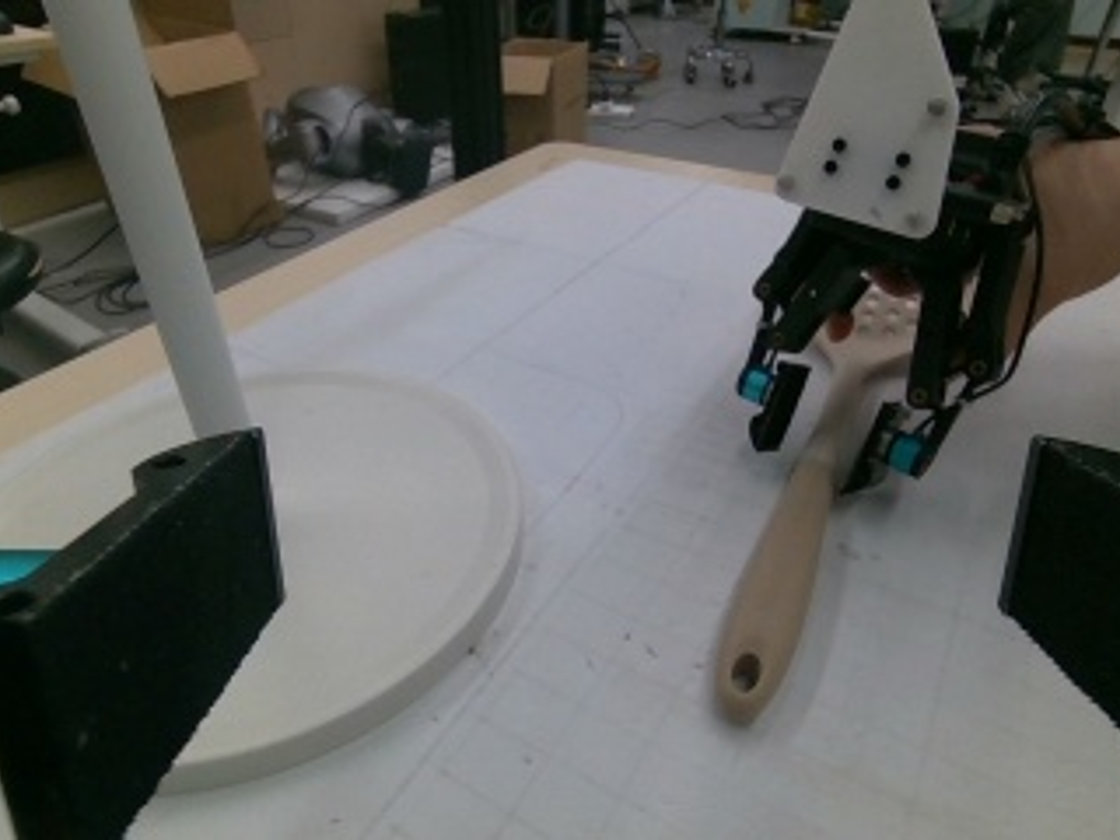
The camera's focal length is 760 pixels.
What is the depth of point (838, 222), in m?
0.289
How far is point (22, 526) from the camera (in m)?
0.285
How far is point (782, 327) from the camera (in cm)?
31.6
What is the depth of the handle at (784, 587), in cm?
25.0
